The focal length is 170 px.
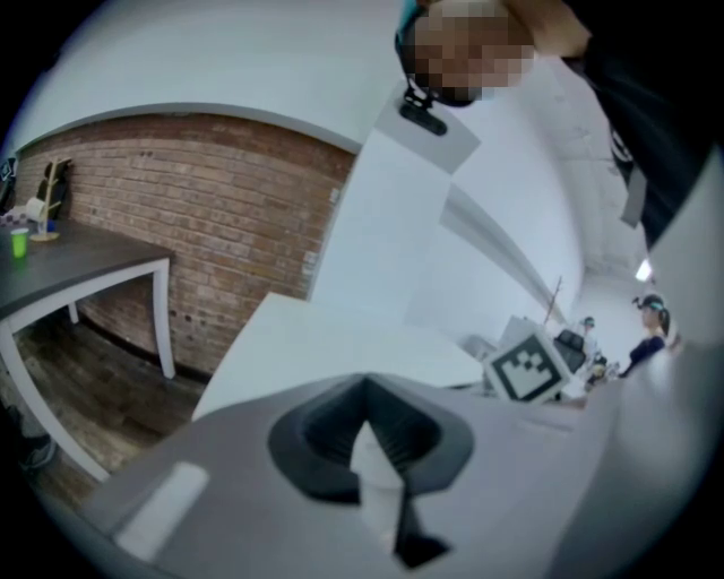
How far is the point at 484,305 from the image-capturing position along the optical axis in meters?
1.201

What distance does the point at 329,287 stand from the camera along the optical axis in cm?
61.5

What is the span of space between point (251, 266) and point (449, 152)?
3.167 feet

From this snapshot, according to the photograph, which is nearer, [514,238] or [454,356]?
[454,356]

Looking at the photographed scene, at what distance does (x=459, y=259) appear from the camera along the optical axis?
98.9cm

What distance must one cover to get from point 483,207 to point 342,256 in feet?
2.673

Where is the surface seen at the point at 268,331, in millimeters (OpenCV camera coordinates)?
(-205, 94, 343)

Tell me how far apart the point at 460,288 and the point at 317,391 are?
1.204 metres

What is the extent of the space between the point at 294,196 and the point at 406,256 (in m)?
0.537

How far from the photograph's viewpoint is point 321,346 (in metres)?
0.375

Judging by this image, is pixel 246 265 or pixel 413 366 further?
pixel 246 265

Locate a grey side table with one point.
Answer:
[78, 255]

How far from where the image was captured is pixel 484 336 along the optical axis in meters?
1.325

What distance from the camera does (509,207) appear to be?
834 mm

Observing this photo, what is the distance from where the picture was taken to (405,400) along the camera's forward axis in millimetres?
67

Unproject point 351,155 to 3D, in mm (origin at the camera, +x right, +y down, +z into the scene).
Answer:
(-49, -608, 657)

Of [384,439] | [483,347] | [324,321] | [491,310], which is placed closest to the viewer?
[384,439]

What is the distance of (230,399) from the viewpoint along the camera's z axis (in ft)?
0.536
